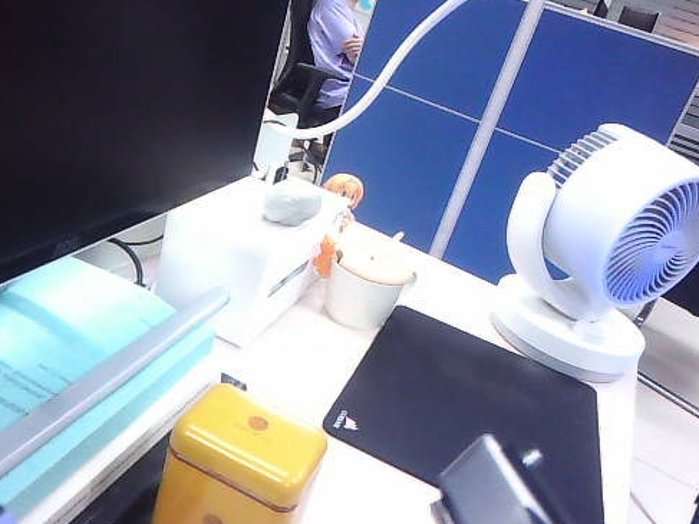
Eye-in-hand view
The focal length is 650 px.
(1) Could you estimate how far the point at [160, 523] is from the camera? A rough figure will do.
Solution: Around 40 centimeters
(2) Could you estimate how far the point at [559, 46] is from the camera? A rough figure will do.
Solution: Around 241 centimeters
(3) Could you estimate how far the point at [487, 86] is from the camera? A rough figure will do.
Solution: Around 255 centimeters
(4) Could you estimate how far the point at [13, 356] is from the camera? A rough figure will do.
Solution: Around 43 centimeters
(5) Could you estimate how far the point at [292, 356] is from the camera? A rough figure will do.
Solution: Around 70 centimeters
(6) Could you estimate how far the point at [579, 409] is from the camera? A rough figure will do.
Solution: Around 78 centimeters
